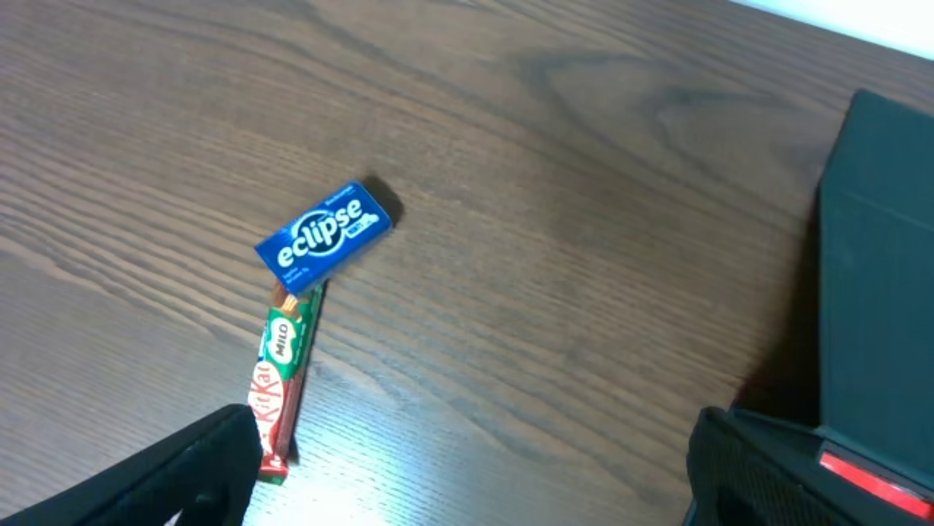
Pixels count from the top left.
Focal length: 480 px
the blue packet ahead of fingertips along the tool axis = 0.195 metres
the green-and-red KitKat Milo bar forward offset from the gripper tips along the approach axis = 0.155 metres
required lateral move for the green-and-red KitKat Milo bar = Left
